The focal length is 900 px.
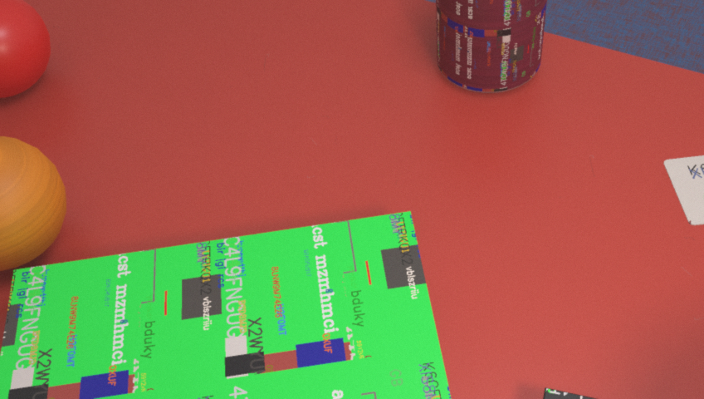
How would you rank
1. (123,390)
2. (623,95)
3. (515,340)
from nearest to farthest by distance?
(123,390), (515,340), (623,95)

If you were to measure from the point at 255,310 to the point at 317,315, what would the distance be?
3.4 centimetres

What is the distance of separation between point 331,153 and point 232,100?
0.307ft

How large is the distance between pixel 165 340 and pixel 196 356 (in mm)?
21

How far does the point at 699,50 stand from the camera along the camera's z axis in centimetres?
187.3

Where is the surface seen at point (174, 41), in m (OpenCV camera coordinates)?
(-0.137, -0.122, 0.694)

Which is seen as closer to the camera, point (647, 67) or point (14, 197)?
point (14, 197)

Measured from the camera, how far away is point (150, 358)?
0.469 meters

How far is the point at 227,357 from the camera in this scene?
0.466m

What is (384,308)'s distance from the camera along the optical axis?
477mm

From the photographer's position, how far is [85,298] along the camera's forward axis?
1.636ft

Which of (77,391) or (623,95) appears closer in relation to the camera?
(77,391)

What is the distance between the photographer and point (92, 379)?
464 millimetres

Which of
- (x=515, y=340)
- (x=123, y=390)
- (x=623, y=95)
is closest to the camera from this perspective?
(x=123, y=390)

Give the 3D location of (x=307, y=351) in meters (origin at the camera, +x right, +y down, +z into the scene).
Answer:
(-0.023, 0.078, 0.464)

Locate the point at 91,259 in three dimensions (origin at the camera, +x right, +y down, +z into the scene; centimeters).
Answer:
(-15.0, 3.5, 51.6)

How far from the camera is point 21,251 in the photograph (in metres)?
0.525

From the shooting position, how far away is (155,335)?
0.478 m

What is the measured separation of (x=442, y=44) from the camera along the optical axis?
617 mm

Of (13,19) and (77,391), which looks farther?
(13,19)

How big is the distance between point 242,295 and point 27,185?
144 millimetres

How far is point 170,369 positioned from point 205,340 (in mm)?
23

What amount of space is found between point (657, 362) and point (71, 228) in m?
0.363
